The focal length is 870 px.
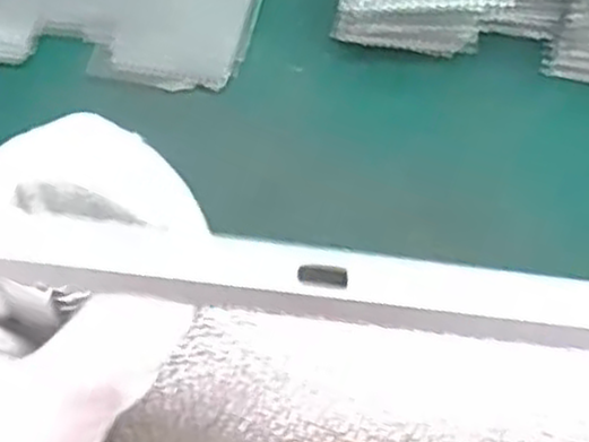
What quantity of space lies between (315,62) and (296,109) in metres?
0.04

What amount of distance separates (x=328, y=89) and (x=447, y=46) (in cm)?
9.2

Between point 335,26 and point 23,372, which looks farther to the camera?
point 335,26

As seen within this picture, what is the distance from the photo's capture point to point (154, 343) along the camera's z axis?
193 mm

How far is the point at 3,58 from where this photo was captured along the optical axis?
651mm

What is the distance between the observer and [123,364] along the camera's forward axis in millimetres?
192

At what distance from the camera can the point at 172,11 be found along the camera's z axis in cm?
69.7

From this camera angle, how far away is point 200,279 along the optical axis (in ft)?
0.52

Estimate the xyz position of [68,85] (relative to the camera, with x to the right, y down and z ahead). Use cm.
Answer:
(-17.5, -10.5, 65.6)

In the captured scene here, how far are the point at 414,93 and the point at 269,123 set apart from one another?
11.7 cm

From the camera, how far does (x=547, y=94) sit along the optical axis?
69.7 centimetres

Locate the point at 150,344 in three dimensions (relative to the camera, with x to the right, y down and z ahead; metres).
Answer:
(-0.032, 0.028, 0.193)

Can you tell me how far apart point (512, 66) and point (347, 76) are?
4.96 inches

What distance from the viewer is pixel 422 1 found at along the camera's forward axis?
1.943 feet

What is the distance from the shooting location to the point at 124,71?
0.66 meters

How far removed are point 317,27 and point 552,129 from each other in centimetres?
19.2

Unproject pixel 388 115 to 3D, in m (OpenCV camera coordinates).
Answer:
(0.070, -0.080, 0.688)

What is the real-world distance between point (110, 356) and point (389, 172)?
1.652ft

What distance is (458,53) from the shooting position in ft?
2.31

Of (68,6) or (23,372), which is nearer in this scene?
(23,372)
